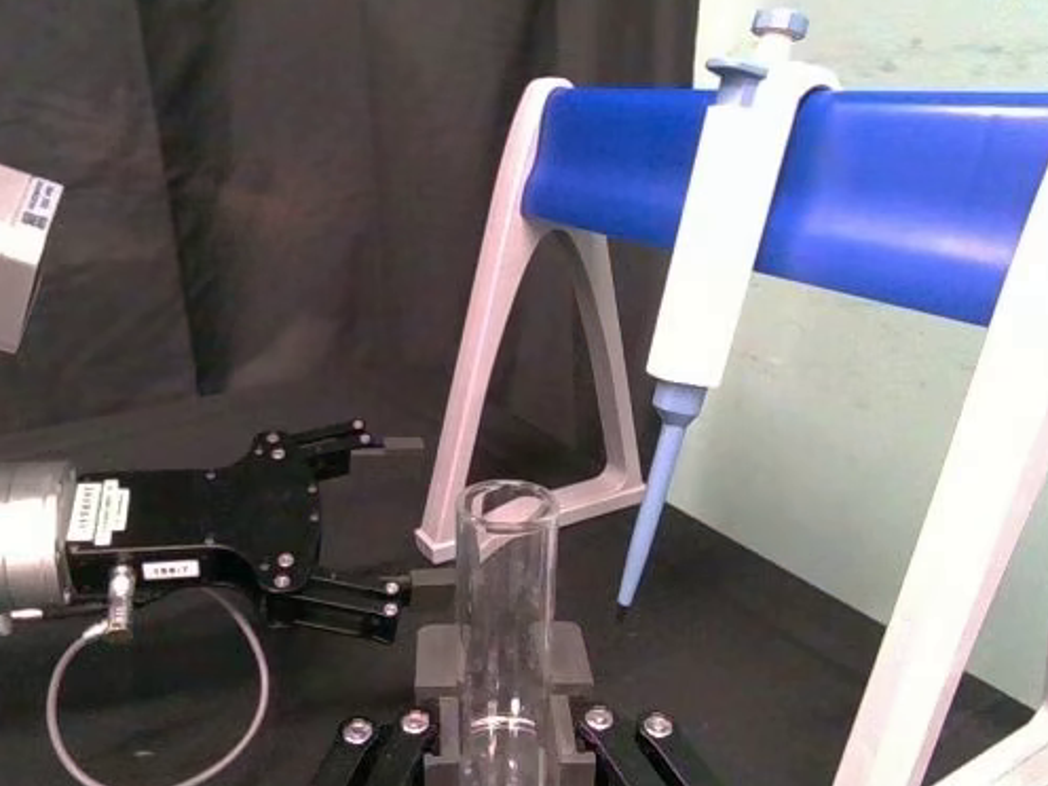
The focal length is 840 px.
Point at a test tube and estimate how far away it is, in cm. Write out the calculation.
Pixel: (525, 560)
Edge pixels: (463, 649), (548, 649)
Size in pixels = 548 − 463 = 85 px
True size ≈ 1.5 cm
Distance = focal length × true size ÷ size in pixels = 840 × 1.5 ÷ 85 = 14.8 cm
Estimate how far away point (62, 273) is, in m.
0.683
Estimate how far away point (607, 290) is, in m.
0.508
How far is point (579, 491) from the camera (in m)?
0.578
